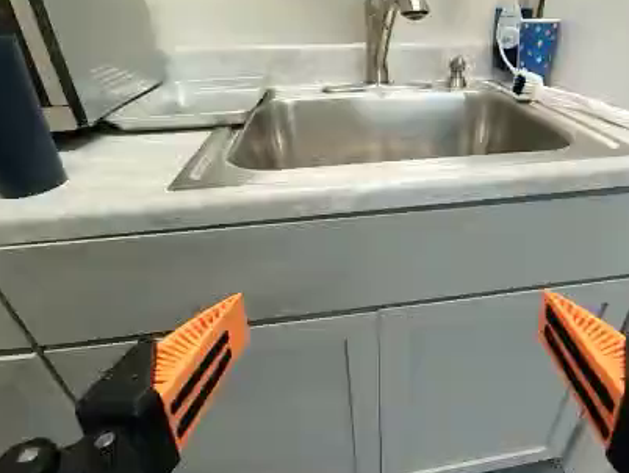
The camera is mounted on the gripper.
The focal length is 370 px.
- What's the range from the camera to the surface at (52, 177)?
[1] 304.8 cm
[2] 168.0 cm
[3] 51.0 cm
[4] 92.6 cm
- 3
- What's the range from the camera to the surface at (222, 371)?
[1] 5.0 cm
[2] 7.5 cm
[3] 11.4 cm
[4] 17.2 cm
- 4
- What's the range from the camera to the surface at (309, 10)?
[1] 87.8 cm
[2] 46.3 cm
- 1
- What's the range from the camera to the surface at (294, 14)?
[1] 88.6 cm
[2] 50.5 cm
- 1
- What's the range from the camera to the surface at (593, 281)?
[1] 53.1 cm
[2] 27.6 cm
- 1
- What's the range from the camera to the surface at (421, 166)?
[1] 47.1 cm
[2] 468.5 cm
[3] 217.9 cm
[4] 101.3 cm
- 1
